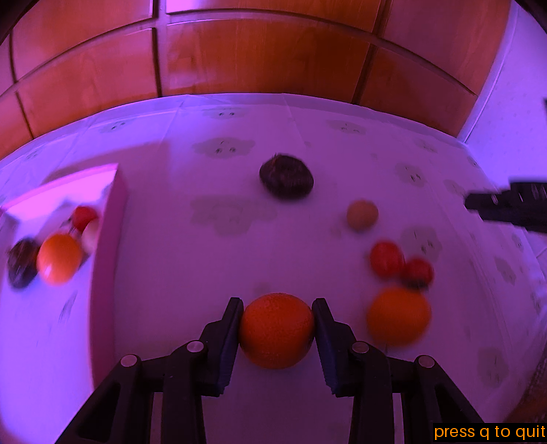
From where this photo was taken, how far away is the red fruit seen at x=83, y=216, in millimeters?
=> 124
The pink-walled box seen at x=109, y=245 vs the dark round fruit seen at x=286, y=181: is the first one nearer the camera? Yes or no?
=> Yes.
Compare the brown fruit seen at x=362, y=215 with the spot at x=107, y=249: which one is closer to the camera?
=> spot at x=107, y=249
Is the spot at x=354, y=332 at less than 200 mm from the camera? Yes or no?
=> Yes.
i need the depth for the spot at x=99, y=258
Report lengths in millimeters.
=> 105
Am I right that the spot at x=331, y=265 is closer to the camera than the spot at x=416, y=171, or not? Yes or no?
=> Yes.
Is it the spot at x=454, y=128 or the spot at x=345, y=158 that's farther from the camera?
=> spot at x=454, y=128
